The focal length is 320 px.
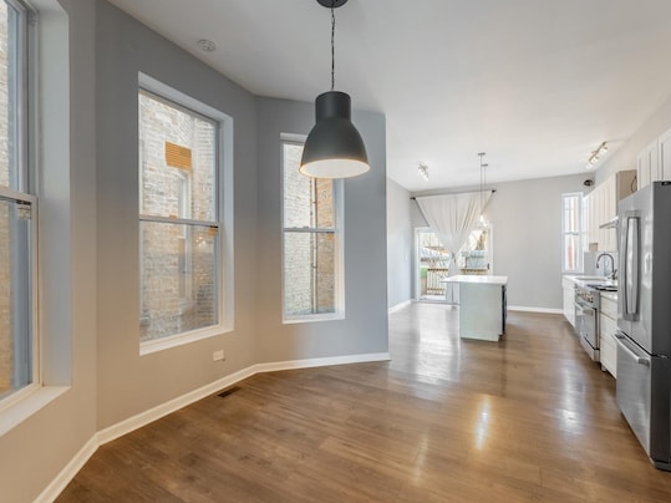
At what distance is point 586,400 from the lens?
2939 mm

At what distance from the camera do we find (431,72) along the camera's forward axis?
312 centimetres

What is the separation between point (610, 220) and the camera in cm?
443

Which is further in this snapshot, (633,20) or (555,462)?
(633,20)

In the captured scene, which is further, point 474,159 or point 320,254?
point 474,159

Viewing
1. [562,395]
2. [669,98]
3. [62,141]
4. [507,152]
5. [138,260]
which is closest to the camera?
[62,141]

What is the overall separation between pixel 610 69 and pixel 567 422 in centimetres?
311

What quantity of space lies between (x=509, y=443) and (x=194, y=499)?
2.03 meters

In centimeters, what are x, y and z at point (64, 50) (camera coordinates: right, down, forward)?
(-159, -118, 179)

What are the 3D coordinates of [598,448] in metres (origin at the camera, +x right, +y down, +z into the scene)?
(1.74, 1.32, 2.19)

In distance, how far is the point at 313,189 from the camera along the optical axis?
3.89 meters

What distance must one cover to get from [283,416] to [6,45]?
294cm

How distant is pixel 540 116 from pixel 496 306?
2619 mm

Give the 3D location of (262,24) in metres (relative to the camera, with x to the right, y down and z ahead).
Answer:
(-0.56, -1.71, 2.40)

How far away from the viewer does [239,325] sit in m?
3.23

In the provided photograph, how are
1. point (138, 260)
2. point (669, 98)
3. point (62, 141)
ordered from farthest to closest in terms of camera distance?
point (669, 98) > point (138, 260) > point (62, 141)

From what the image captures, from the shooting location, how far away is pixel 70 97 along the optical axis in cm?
181

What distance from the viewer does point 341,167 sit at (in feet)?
7.79

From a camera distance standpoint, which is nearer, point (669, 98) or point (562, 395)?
point (562, 395)

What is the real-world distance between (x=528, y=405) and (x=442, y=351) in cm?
154

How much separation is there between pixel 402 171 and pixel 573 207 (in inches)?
148

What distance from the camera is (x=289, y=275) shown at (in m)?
3.69

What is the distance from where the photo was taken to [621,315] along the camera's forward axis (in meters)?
2.49
